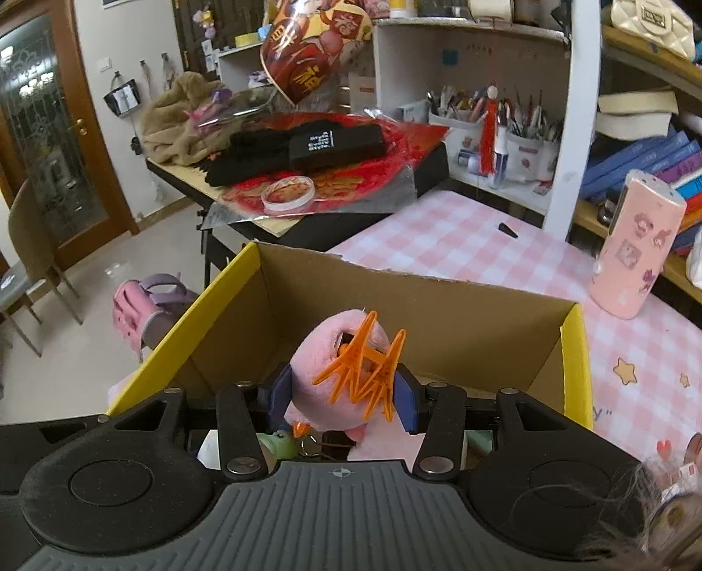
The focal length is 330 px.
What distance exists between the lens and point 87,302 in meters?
1.585

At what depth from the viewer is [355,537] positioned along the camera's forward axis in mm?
40

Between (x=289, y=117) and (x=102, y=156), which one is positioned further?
(x=102, y=156)

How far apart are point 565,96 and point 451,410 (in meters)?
0.714

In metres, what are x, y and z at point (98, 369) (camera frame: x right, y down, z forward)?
(-1.161, 0.369, 1.226)

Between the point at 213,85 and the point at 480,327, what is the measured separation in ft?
3.424

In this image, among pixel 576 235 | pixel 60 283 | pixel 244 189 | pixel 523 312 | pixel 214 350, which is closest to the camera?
pixel 523 312

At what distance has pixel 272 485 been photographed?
0.051 meters

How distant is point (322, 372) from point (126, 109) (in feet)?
7.659

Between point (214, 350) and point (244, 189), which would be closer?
point (214, 350)

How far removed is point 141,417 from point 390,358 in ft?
0.295

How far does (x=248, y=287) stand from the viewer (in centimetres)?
24.2

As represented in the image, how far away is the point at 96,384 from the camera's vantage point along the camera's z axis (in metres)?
1.168

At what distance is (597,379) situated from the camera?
241 mm

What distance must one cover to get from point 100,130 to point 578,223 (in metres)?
2.462

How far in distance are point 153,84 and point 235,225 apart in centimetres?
199.0

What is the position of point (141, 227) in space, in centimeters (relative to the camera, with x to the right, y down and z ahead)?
(-148.9, -48.1, 208.2)

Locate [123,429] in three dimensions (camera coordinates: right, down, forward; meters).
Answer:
(-0.055, 0.035, 0.064)

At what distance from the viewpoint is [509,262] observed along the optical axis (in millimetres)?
378

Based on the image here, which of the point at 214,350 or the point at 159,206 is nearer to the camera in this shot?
the point at 214,350

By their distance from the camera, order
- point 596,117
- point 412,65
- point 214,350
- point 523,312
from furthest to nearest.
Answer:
point 412,65
point 596,117
point 214,350
point 523,312

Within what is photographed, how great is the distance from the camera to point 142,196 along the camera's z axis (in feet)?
6.496

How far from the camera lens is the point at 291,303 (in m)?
0.269
